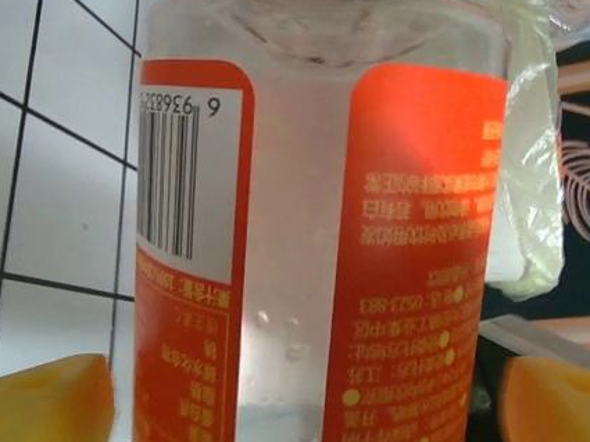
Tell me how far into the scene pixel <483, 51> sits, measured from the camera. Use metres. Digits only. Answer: 0.075
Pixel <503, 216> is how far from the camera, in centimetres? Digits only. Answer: 35.4
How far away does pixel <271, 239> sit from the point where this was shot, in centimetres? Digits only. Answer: 7.2
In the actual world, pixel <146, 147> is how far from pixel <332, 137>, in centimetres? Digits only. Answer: 3.0
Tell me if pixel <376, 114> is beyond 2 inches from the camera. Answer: yes
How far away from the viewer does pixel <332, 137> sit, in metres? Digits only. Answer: 0.069
